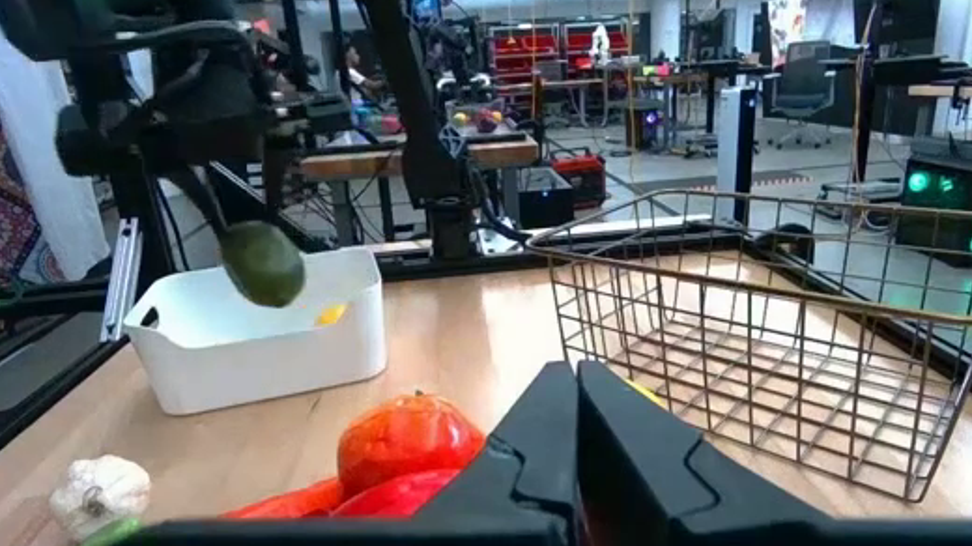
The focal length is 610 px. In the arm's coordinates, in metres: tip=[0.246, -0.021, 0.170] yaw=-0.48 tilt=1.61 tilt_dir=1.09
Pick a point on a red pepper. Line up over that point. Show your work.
Red pepper: at (311, 502)
Spot straight below the gripper: below the picture
Offset right in the picture ≈ -0.133 m
Offset up in the picture ≈ 0.183 m
Picture right, in the arm's axes = (cos(yaw), sin(yaw)) = (cos(-0.48), sin(-0.48)) = (0.887, -0.462)
Picture up, in the arm's axes = (-sin(yaw), cos(yaw)) = (0.462, 0.887)
Move = offset right * picture right + offset up * picture up = -0.133 * (0.887, -0.462) + 0.183 * (0.462, 0.887) = (-0.033, 0.224) m
Goal = tip + move = (0.246, -0.021) + (-0.033, 0.224) = (0.213, 0.203) m
Length of the move = sqrt((-0.033)^2 + 0.224^2) = 0.226 m
Lined up to begin with (within 0.02 m)? 0.226 >= 0.02, so no
